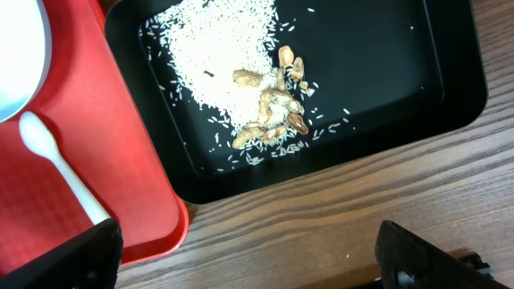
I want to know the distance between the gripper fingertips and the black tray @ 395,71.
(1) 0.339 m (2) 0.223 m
(2)
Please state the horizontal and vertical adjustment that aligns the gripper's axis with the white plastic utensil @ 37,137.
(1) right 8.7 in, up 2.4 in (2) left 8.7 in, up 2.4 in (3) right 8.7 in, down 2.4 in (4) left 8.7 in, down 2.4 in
(4)
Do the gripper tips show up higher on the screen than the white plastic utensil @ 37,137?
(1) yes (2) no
(2)
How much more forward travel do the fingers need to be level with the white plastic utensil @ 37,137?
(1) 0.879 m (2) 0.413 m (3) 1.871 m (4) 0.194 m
(4)
